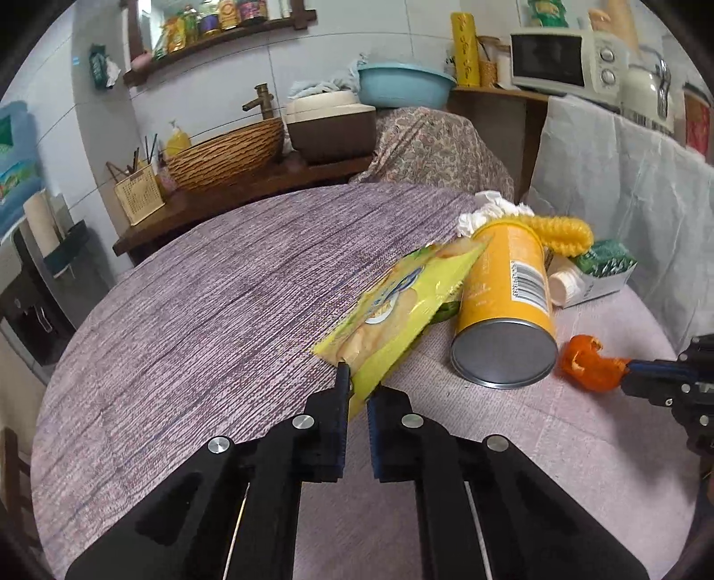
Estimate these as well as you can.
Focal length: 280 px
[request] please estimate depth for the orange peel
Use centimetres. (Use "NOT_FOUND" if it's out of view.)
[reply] 13.3
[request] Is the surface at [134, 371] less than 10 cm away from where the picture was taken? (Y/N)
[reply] N
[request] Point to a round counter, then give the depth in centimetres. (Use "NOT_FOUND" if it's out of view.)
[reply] [201, 312], 25.0 cm
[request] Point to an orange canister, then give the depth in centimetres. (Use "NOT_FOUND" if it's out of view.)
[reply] [509, 304], 12.9 cm
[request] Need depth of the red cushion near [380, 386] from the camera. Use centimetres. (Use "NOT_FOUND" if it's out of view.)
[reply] NOT_FOUND
